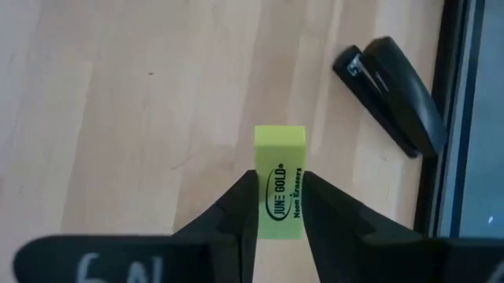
Question: Seen from the camera, does reaching the yellow-green eraser from its right put the hand between the black stapler and the yellow-green eraser? Answer in JSON.
Answer: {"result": "yes"}

Question: Does a leftward nudge carry the black stapler toward the centre or away from the centre of the image? Answer in JSON.
Answer: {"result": "toward the centre"}

Question: Moving at the same steady speed straight from the camera, which could the gripper reach first, the black stapler or the yellow-green eraser? Answer in JSON.
Answer: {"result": "the yellow-green eraser"}

